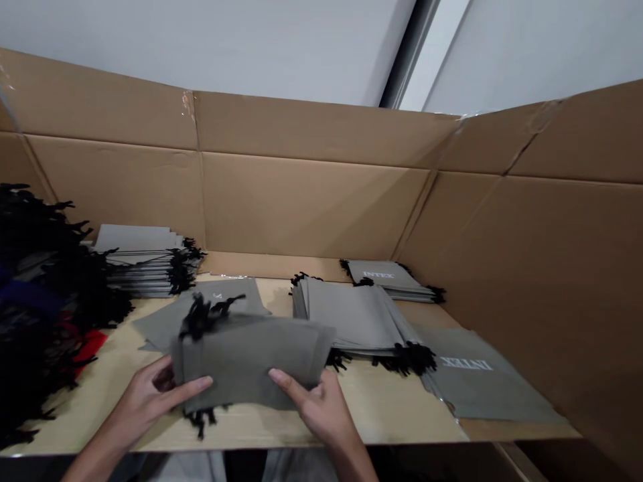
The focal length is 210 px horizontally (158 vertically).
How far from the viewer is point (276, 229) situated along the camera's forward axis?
0.73 m

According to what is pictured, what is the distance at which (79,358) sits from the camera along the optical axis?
0.920ft

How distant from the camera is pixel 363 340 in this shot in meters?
0.39

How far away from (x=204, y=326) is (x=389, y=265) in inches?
26.38

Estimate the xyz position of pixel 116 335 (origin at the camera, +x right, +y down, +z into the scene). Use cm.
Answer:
(-40.0, 25.0, 34.6)

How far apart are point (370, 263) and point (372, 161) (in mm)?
442

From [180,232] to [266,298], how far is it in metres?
0.43

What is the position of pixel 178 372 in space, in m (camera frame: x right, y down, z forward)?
(-0.179, 0.220, 0.237)

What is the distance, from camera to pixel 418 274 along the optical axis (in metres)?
0.75

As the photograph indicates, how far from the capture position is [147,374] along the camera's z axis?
0.810ft

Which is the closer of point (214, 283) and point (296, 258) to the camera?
point (214, 283)

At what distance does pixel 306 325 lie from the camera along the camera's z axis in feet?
0.92

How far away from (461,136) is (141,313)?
38.98 inches

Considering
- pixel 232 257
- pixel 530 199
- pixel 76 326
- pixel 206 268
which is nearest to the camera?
pixel 76 326

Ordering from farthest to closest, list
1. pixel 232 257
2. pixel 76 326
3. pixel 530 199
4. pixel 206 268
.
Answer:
pixel 232 257
pixel 206 268
pixel 530 199
pixel 76 326

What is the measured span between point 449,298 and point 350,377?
0.40m

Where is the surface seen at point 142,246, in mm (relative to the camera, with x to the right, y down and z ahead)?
(-483, 23, 490)

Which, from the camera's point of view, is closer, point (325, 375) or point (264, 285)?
point (325, 375)

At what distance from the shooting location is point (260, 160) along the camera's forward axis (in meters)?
0.61

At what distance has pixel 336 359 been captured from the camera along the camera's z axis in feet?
1.21

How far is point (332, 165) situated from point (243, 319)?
0.61 m

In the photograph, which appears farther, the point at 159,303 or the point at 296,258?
the point at 296,258

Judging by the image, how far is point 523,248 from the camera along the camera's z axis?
0.52 m
